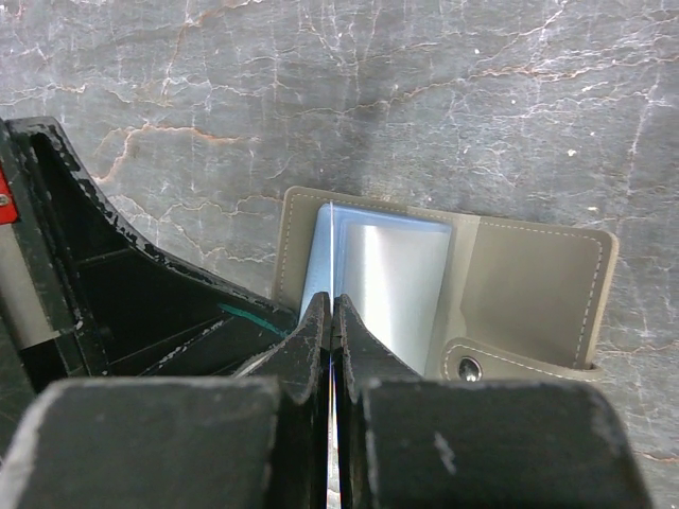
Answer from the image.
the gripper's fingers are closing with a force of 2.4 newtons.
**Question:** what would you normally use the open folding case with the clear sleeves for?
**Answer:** keeping cards in

**Question:** Order the holder @ column 530, row 286 and the spot at pixel column 432, row 334 by distance to the camera: which is closest? Format: JSON
**Answer:** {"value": "holder @ column 530, row 286"}

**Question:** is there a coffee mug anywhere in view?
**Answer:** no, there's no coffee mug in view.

**Question:** How much distance separates the camera from the spot at pixel column 525, row 248 in mm? Format: JSON
**Answer:** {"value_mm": 155}

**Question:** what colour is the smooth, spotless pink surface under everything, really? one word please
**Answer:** grey

**Question:** How long would a straight line from the spot at pixel column 578, row 304 to the holder @ column 530, row 286 be in mm? Format: JSON
**Answer:** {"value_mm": 19}

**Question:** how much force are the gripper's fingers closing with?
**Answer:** they're closing with a force of 2.4 newtons.

